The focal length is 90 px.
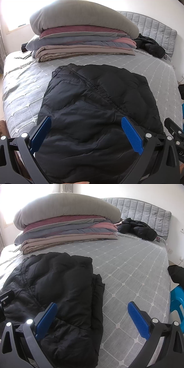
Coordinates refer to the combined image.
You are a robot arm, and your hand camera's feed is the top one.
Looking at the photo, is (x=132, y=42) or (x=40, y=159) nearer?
(x=40, y=159)

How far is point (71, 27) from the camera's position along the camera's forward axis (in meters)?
0.467

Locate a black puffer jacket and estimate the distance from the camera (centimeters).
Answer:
[95,102], 15.9 centimeters

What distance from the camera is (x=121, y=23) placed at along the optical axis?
20.07 inches

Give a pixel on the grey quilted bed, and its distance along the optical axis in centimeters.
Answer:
(20, 90), 29.3 centimeters

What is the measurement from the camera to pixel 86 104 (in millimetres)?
153

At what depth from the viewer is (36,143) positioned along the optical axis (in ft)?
0.200

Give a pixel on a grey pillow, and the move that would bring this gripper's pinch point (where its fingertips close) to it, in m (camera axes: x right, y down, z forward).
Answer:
(81, 35), offset (-0.063, -0.441, 0.401)

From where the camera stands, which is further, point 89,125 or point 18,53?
point 18,53

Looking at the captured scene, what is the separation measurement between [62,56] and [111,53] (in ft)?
1.253

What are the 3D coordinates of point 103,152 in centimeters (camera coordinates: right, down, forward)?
(1.7, 8.5, 10.1)

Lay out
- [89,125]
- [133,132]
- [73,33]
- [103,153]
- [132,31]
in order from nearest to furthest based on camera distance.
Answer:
[133,132] < [103,153] < [89,125] < [73,33] < [132,31]

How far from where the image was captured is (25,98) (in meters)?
0.267

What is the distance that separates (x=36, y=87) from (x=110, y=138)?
347 mm

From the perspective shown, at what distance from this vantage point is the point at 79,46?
0.570 m

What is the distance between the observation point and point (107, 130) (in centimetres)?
12.5

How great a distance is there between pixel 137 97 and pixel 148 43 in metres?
1.272

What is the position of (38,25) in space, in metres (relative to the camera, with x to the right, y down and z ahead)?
(-0.327, -0.425, 0.355)

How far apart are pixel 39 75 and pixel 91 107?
39.1 cm

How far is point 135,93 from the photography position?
0.622 feet
